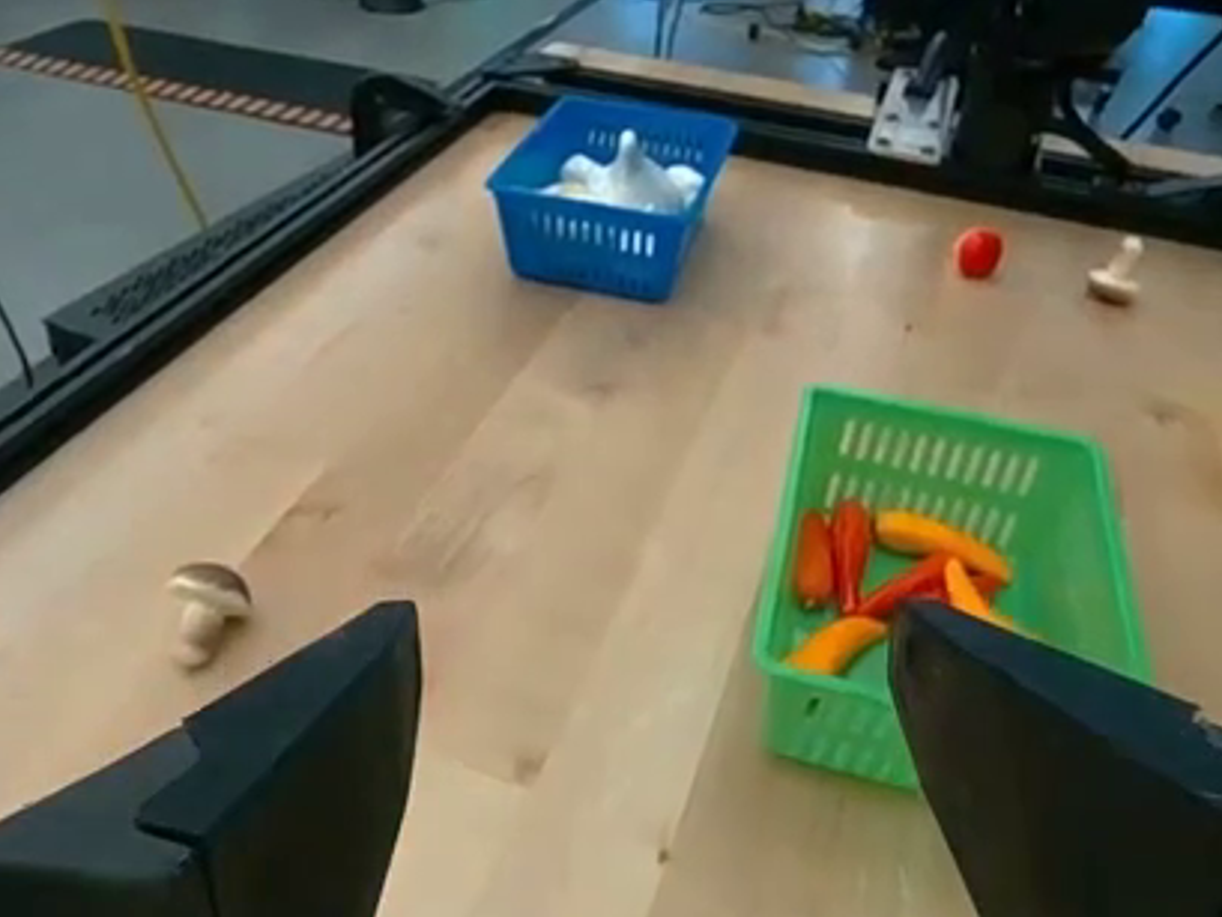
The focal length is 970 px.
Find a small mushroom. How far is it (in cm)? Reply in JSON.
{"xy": [216, 598], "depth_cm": 33.1}
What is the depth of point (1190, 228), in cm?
61.7
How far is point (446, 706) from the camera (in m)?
0.33
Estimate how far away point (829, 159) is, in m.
0.68
